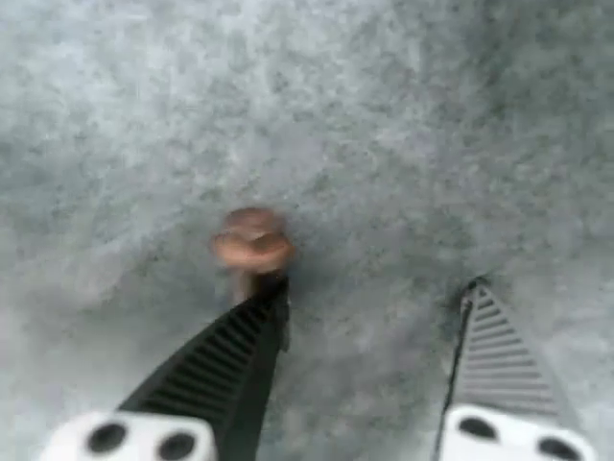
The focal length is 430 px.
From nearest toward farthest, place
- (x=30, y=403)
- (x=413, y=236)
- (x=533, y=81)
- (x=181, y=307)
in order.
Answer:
1. (x=533, y=81)
2. (x=413, y=236)
3. (x=181, y=307)
4. (x=30, y=403)

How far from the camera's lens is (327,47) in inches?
4.34

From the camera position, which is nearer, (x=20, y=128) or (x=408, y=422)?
(x=20, y=128)

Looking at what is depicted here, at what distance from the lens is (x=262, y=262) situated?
11.9 cm

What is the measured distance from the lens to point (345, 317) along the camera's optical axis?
142 mm

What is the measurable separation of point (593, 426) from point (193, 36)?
17.1 centimetres

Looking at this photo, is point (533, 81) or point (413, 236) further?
point (413, 236)

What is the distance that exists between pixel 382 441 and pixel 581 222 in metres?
0.10

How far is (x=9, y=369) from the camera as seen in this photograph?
0.18 meters

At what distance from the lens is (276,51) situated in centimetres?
11.3

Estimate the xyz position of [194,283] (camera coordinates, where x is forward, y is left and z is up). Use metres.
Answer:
(0.144, 0.038, -0.018)

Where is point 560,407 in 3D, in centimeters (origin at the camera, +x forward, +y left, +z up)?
(7.7, -4.5, -3.1)

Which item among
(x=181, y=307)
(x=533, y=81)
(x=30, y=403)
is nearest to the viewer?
(x=533, y=81)

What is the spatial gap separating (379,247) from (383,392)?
0.181 ft

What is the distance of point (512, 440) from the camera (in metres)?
0.07

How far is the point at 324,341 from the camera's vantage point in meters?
0.15

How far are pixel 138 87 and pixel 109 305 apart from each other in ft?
0.25

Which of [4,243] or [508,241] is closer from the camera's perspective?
[508,241]

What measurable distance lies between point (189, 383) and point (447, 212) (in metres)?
0.08

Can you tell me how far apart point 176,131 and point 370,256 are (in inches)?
2.69

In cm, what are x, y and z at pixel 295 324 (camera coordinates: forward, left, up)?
(14.5, 0.4, -3.2)

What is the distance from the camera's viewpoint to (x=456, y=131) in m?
0.11

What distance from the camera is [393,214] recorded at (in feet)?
0.41
